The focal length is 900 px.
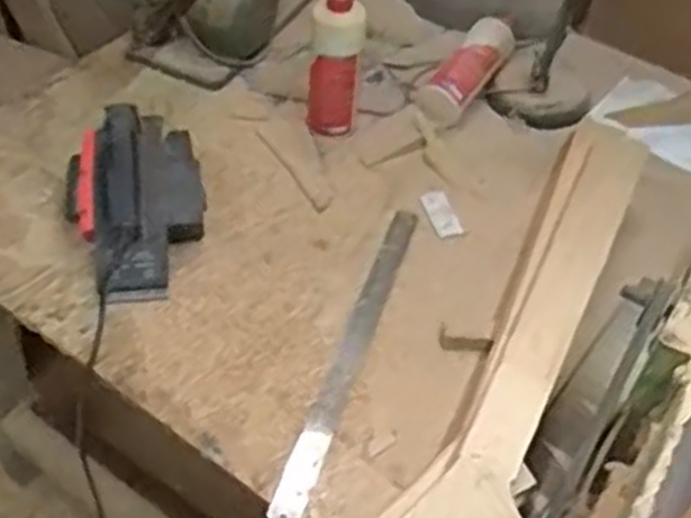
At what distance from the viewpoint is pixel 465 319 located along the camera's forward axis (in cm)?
97.6

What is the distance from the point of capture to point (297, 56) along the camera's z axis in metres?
1.297

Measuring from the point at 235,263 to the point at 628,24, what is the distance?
0.694m

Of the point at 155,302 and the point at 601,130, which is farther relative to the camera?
the point at 601,130

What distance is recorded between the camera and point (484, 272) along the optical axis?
102.4cm

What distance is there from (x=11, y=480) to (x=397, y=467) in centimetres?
95.5

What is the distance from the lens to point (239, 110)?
1212 mm

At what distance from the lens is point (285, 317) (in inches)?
38.51

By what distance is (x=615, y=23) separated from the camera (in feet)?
4.319

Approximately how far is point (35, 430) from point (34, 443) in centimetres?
2.3

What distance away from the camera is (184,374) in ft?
2.986

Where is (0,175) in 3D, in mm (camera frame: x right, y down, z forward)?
(-419, -101, 1082)

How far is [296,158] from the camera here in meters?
1.154

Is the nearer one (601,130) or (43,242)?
(43,242)

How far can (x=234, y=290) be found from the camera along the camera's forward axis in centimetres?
99.9

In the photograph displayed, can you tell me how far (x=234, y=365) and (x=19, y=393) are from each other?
0.604 m

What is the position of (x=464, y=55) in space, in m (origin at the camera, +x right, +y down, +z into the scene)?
(0.161, -0.276, 1.221)

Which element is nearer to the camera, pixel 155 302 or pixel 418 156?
pixel 155 302

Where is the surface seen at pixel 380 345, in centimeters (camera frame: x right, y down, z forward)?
(3.7, 9.2, 96.3)

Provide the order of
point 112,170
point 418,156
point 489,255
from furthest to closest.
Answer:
point 418,156 > point 489,255 > point 112,170

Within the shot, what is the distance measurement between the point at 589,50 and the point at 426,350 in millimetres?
556

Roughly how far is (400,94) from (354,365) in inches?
18.12

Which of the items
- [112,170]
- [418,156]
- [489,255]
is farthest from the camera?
[418,156]
